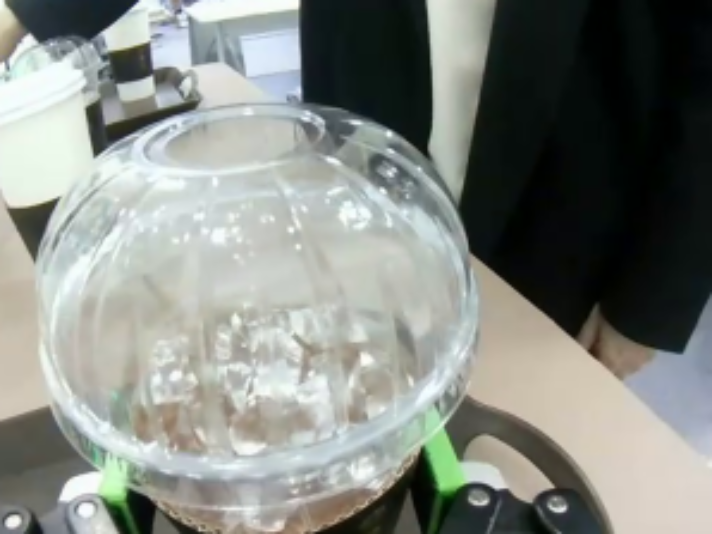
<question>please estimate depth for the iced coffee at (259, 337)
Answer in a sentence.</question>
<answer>Along the camera's viewing axis, the iced coffee at (259, 337) is 8.2 cm out.</answer>
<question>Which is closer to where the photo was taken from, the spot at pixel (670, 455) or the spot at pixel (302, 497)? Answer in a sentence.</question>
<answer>Comparing the spot at pixel (670, 455) with the spot at pixel (302, 497), the nearer to the camera is the spot at pixel (302, 497).</answer>
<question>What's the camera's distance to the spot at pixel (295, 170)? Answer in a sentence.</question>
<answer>The image puts the spot at pixel (295, 170) at a depth of 9.6 cm.</answer>
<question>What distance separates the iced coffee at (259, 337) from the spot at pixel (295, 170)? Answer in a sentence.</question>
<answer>The actual distance between the iced coffee at (259, 337) and the spot at pixel (295, 170) is close to 3.4 cm.</answer>
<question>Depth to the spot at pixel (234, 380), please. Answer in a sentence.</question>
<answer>The distance between the camera and the spot at pixel (234, 380) comes out to 7.9 cm.</answer>
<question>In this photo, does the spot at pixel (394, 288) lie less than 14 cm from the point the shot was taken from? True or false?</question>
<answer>true</answer>
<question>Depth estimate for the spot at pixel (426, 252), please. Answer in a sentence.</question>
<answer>The spot at pixel (426, 252) has a depth from the camera of 9.5 cm.</answer>
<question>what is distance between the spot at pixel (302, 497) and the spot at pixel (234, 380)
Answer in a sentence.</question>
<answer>The real-world distance between the spot at pixel (302, 497) and the spot at pixel (234, 380) is approximately 2.2 cm.</answer>
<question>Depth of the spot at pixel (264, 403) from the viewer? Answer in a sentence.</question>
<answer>By my estimate, the spot at pixel (264, 403) is 7.9 cm from the camera.</answer>
